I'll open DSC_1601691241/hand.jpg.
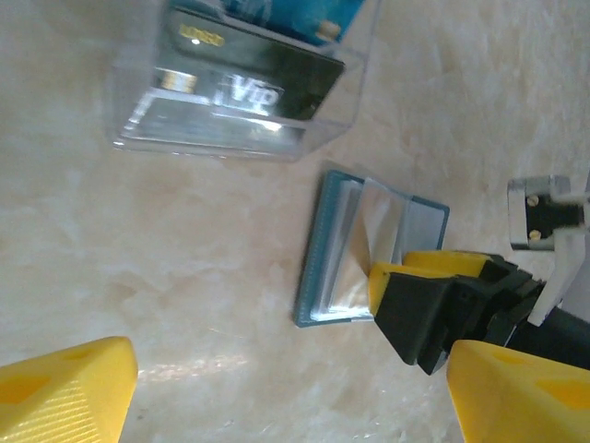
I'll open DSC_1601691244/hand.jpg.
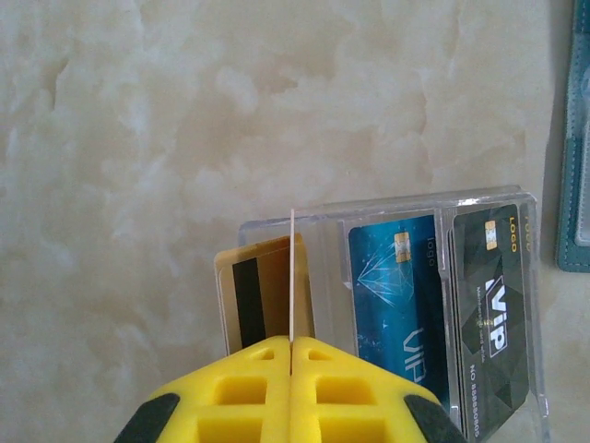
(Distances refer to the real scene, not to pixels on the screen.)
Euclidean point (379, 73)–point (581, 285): 5 inches
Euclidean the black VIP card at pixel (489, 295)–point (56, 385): 9 inches
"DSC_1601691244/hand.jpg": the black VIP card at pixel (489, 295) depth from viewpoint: 5 inches
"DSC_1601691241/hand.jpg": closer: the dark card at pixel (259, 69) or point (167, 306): the dark card at pixel (259, 69)
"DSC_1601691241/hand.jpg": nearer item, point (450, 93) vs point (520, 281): point (520, 281)
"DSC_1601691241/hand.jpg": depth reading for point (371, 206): 10 inches
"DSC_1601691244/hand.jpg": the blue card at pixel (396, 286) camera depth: 5 inches
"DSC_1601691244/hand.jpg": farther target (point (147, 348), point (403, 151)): point (147, 348)
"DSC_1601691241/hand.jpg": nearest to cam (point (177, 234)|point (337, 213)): point (177, 234)
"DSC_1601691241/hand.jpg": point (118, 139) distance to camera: 6 inches
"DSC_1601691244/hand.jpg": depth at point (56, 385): 8 inches
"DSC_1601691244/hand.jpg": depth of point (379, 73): 7 inches
